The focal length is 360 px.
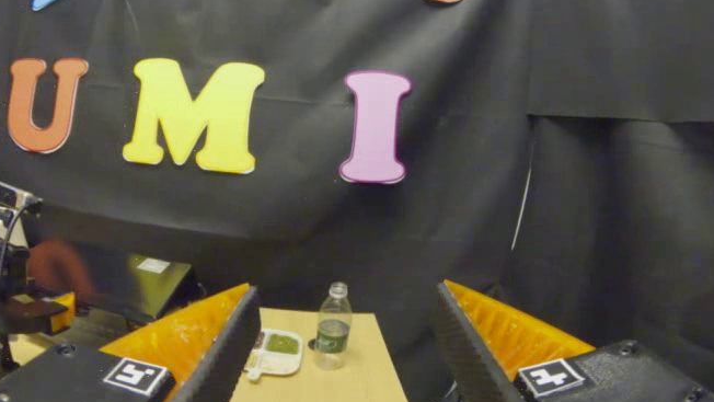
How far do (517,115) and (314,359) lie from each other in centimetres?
85.2

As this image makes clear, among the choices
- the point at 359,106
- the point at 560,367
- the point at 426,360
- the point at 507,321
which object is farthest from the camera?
the point at 426,360

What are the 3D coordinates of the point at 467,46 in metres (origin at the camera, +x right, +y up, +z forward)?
(0.299, 0.450, 0.815)

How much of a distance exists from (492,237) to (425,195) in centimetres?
26.0

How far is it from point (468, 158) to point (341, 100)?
37.7 cm

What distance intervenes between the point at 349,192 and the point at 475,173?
34.5cm

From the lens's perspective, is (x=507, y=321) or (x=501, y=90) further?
(x=501, y=90)

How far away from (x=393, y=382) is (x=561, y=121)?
30.83 inches

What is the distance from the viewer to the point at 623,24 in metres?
0.508

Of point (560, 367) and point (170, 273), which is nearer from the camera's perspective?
point (560, 367)

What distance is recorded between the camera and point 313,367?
630 mm

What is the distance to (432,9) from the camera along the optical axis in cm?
79.4

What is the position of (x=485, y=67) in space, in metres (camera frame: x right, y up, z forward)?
(0.361, 0.402, 0.856)

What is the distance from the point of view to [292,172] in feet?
2.777

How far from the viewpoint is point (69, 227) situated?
29.96 inches

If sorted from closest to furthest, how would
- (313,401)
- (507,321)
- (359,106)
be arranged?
(507,321) < (313,401) < (359,106)

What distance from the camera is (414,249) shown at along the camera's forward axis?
945 millimetres

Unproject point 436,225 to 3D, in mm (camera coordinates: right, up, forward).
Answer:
(214, -77, 936)

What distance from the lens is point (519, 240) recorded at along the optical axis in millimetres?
939

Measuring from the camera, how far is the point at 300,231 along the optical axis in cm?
88.4

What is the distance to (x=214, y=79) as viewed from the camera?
0.767m

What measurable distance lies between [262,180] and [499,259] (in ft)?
2.380

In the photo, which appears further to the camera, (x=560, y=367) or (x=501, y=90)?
(x=501, y=90)
